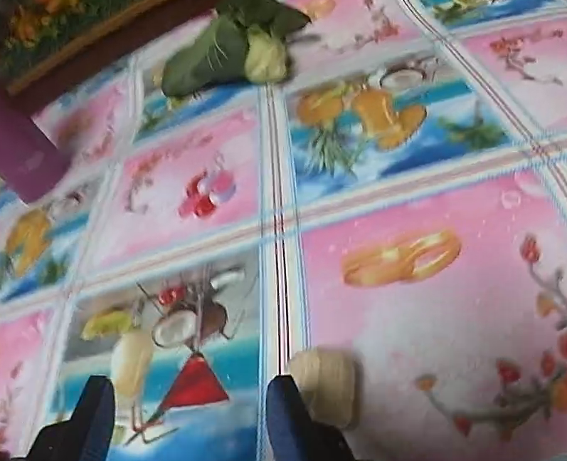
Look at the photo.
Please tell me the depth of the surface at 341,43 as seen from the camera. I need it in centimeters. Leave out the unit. 35.4
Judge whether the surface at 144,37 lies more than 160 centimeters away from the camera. nope
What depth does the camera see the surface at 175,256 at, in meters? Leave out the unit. 0.244
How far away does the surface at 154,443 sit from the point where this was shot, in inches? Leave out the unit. 6.5
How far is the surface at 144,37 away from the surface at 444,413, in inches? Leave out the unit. 49.0
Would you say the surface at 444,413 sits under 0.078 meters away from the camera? nope
